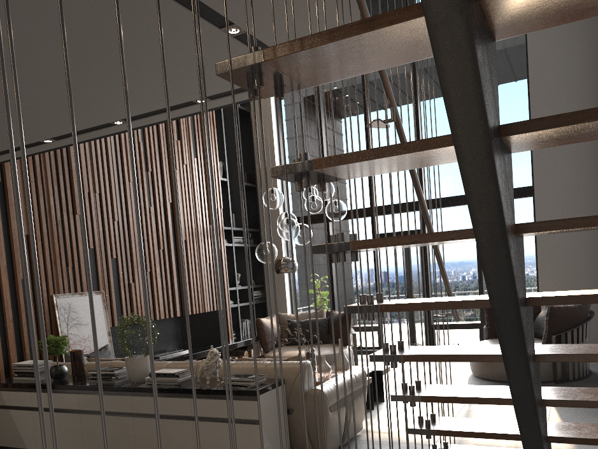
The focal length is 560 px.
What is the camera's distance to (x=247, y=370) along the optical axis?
4.18 m

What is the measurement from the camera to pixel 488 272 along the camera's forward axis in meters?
1.49

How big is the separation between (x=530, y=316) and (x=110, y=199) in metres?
6.04

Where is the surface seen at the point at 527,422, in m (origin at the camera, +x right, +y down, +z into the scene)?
(0.85, 0.73, 1.99)

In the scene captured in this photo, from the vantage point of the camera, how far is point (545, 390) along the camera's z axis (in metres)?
2.30

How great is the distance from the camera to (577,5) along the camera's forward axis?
1242 mm

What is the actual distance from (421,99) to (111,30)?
748cm

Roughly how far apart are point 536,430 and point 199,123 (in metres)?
7.63

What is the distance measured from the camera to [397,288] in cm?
237

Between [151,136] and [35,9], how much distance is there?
5398 millimetres

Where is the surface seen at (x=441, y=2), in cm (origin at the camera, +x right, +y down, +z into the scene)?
(25, -38, 105)

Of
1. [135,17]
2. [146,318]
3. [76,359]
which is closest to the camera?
[146,318]

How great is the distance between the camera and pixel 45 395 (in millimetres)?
4575

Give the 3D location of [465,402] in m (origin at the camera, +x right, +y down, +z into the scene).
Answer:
(0.71, 0.75, 2.29)

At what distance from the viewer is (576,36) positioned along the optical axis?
27.4 ft

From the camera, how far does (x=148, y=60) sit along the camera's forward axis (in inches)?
123

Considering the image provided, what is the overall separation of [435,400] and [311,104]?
861cm

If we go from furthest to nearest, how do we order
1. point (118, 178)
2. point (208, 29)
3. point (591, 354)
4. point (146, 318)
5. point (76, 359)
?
point (118, 178), point (76, 359), point (208, 29), point (591, 354), point (146, 318)

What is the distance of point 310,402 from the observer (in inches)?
155

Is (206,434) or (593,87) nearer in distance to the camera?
(206,434)

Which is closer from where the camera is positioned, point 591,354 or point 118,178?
point 591,354

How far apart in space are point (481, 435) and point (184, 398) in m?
2.24
